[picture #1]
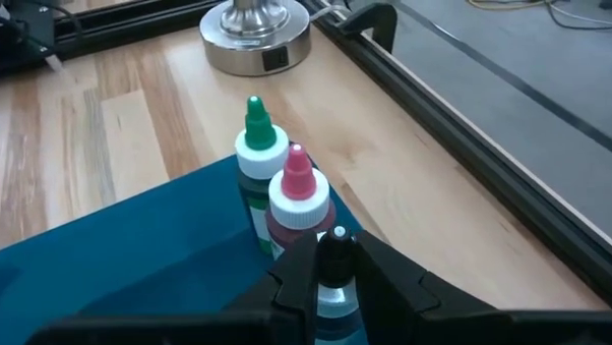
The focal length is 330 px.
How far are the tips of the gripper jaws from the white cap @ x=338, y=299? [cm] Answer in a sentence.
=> The distance separating the white cap @ x=338, y=299 from the fingertips is 1.9 cm.
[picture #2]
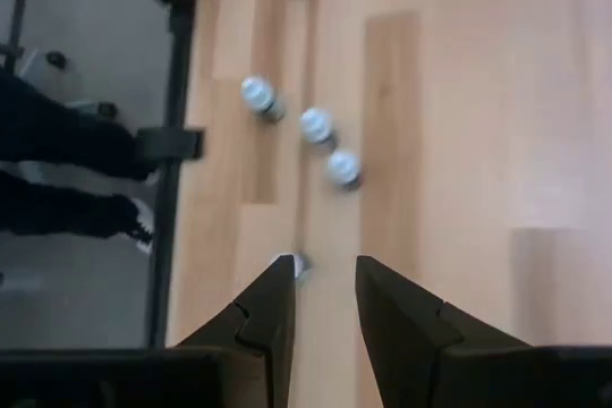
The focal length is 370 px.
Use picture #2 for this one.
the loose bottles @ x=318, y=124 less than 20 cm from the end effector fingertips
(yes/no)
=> yes
